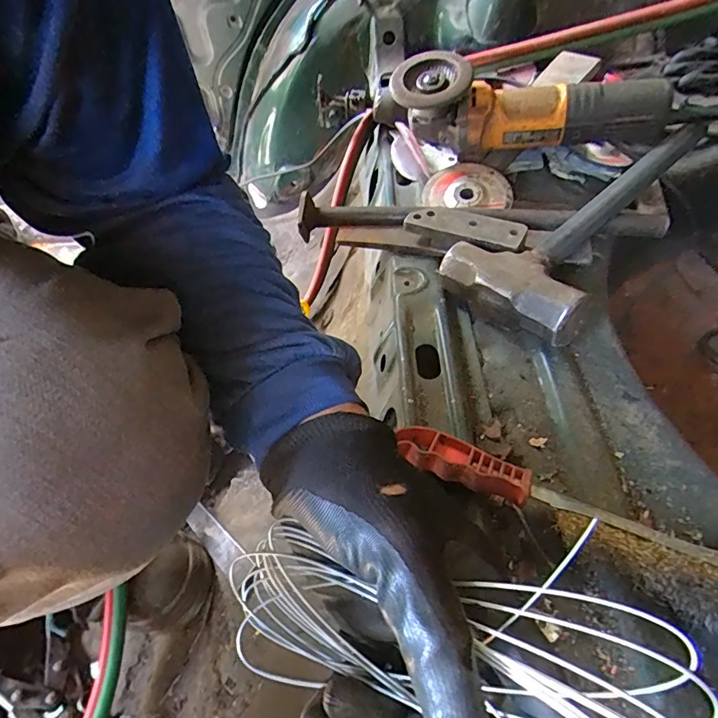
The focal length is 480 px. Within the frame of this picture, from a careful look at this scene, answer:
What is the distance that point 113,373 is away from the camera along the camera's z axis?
180mm

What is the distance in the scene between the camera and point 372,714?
0.665 feet

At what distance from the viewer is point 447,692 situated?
0.162 metres

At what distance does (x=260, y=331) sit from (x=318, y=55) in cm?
74.3

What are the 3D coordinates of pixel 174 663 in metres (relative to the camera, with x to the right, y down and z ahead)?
(-0.190, 0.313, 0.496)

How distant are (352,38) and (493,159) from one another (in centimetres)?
42.2

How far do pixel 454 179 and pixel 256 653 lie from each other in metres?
0.543

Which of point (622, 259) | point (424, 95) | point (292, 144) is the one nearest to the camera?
point (424, 95)

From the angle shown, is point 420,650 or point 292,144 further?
point 292,144

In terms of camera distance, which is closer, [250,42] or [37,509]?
[37,509]

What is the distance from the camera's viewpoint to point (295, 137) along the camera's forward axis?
912 mm

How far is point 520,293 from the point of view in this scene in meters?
0.389

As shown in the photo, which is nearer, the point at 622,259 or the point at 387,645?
the point at 387,645

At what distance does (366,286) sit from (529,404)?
0.273 metres

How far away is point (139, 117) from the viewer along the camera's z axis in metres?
0.265

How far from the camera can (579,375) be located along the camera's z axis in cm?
39.1

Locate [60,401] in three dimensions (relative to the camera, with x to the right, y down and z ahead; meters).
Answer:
(-0.103, 0.015, 0.166)

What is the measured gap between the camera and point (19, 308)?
0.582 ft

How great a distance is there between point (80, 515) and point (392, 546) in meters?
0.113

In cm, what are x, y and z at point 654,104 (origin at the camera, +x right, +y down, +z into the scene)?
(28.3, -24.4, 46.3)

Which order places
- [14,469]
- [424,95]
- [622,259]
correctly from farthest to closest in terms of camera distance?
[622,259] > [424,95] > [14,469]

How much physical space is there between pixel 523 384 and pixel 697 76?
602 mm

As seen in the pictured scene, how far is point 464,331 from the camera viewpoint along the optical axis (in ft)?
1.454
